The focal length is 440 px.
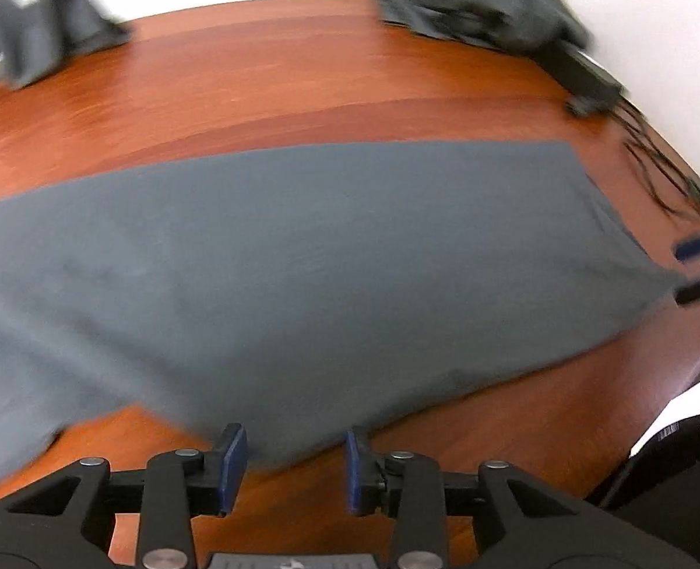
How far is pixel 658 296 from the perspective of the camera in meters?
0.316

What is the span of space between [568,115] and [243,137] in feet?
1.387

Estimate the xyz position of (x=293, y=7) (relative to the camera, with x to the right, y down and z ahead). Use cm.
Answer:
(-6.7, -40.4, 53.3)

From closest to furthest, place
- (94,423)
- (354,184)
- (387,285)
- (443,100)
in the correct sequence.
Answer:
(94,423) → (387,285) → (354,184) → (443,100)

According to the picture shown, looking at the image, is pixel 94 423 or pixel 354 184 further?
pixel 354 184

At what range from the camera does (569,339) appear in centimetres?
26.1

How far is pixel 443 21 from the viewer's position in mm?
531

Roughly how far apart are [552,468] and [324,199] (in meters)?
0.216

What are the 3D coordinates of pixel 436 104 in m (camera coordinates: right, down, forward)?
(0.090, -0.181, 0.406)

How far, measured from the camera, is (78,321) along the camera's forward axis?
0.651ft

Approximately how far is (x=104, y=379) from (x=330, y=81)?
0.341 meters

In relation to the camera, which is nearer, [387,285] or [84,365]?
[84,365]

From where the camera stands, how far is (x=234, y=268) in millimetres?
236

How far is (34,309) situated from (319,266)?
6.56 inches

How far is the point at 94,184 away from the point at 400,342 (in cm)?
22.7

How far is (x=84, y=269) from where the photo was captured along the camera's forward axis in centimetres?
21.8

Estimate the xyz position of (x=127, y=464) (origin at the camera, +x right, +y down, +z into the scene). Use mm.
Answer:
(-99, 80, 165)

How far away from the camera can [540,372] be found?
0.243 meters

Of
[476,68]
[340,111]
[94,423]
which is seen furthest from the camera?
[476,68]

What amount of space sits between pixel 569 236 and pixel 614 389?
0.427 feet

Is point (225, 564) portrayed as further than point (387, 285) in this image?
No

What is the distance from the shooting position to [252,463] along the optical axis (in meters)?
0.176

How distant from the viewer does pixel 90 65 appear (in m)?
0.373
